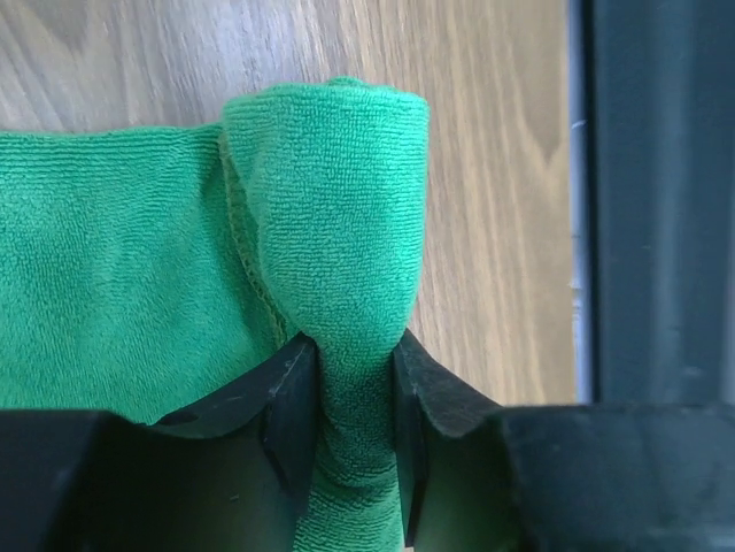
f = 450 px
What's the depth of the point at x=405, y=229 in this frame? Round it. approximately 12cm
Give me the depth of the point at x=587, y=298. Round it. approximately 23cm
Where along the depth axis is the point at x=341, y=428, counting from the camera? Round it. approximately 13cm
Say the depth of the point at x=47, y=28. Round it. approximately 11cm
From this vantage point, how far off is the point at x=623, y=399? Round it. approximately 26cm
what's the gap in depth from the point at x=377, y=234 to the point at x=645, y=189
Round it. approximately 13cm
